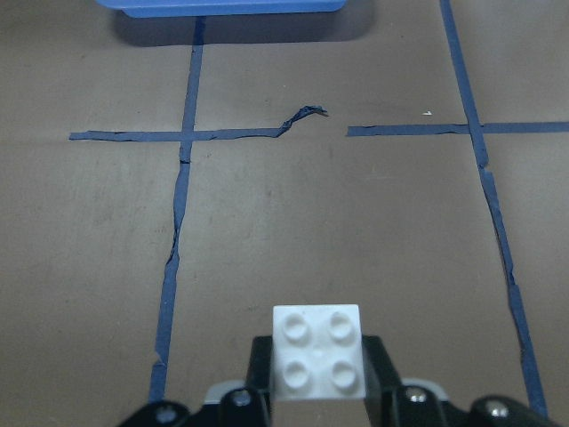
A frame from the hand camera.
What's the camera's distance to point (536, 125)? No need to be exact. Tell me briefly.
Relative to the camera, point (536, 125) sits at a depth of 0.34 meters.
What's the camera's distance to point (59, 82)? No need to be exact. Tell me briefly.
Relative to the camera, point (59, 82) sits at a depth of 0.38 meters.
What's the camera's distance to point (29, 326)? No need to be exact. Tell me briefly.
Relative to the camera, point (29, 326) sits at a depth of 0.28 meters.
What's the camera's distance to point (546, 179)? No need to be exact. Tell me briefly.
Relative to the camera, point (546, 179) sits at a depth of 0.31 meters.
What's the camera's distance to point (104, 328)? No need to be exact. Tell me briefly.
Relative to the camera, point (104, 328) sits at a depth of 0.28 meters.
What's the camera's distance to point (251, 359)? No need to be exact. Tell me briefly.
Relative to the camera, point (251, 359) sits at a depth of 0.14 meters.
